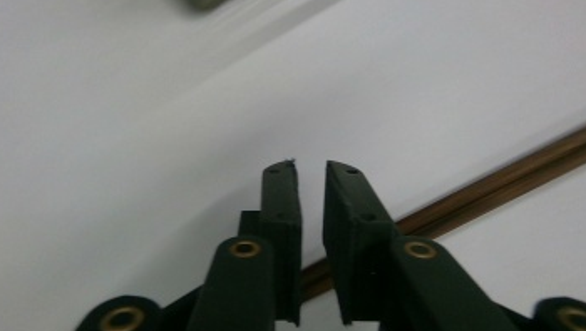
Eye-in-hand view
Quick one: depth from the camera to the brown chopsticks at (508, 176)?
0.142 metres

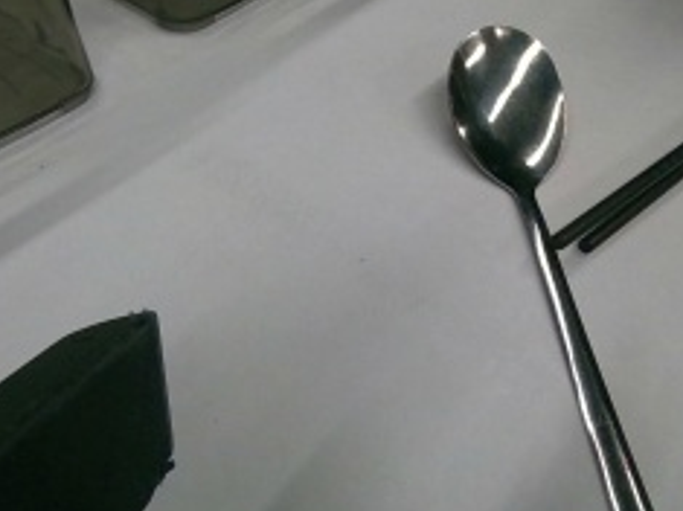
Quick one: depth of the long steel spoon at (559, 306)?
0.152 metres

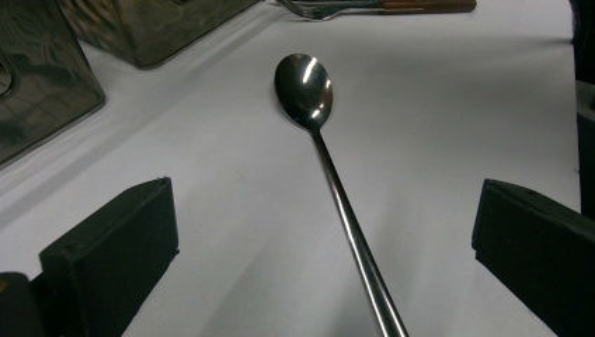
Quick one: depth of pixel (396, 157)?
0.174 metres

